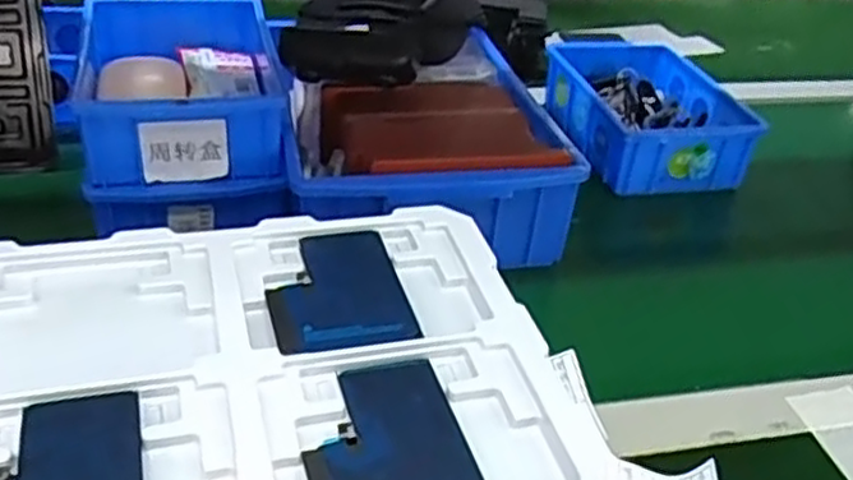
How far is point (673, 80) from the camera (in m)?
0.75
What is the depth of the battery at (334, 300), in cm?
42.5
